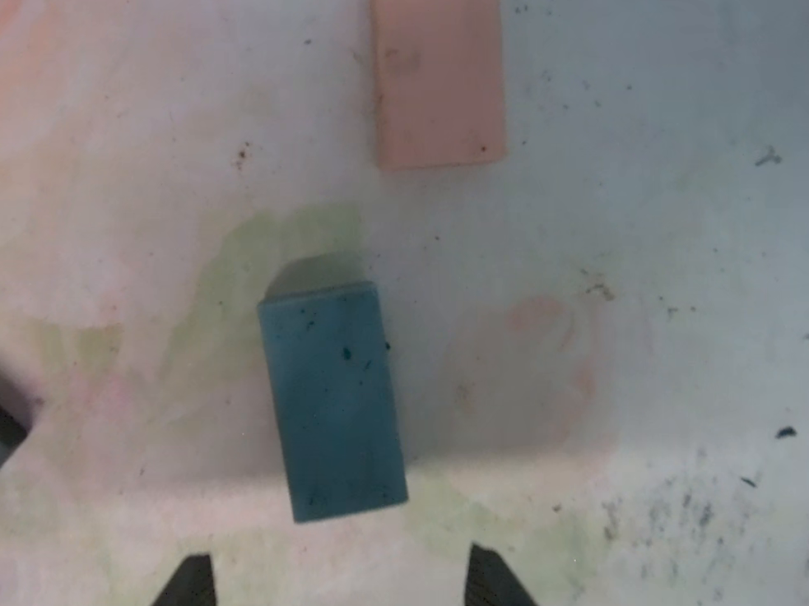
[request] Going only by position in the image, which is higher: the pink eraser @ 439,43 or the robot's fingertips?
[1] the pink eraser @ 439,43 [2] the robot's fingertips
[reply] [1] the pink eraser @ 439,43
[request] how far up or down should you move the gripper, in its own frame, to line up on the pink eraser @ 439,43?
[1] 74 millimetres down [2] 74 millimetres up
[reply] [2] 74 millimetres up
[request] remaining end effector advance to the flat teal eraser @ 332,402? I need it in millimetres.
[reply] 28 millimetres
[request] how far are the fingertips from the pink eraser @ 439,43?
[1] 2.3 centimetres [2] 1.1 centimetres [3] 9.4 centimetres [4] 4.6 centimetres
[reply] [3] 9.4 centimetres
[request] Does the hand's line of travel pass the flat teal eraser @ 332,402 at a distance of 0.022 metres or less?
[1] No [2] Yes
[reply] [2] Yes
